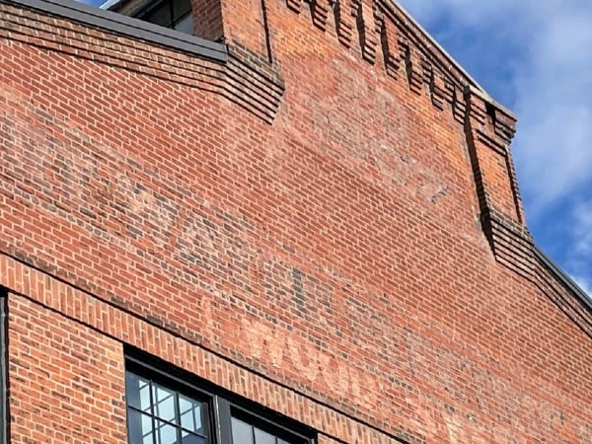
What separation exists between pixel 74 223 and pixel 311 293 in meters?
2.94

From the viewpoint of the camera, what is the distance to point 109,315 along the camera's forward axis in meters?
13.8

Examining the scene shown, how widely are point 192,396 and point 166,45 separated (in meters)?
3.68

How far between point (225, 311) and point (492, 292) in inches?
197

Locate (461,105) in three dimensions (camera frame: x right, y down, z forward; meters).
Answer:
(2.00, -1.41, 20.75)

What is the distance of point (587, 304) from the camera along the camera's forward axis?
20.5 meters

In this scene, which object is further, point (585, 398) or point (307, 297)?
point (585, 398)

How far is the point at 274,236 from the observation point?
16.2 m

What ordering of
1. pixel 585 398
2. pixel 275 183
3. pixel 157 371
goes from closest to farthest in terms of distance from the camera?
1. pixel 157 371
2. pixel 275 183
3. pixel 585 398

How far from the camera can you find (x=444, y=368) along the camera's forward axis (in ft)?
57.2

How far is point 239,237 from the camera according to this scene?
15.7 meters

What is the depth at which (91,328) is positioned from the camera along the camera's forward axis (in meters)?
13.6

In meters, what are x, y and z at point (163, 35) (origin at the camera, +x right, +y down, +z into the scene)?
(-1.24, -1.76, 16.24)

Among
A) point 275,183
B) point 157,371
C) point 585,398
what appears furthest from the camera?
point 585,398

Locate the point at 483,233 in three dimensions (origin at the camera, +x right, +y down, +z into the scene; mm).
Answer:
(2159, 130, 19725)

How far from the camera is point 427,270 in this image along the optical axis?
18.2 m

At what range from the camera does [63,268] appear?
44.9ft

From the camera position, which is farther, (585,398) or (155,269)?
(585,398)

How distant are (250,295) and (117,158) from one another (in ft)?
5.62

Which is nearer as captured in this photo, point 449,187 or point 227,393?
point 227,393

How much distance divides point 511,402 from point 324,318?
10.1ft

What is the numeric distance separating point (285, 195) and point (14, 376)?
15.2ft

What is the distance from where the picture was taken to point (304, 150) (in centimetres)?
1742
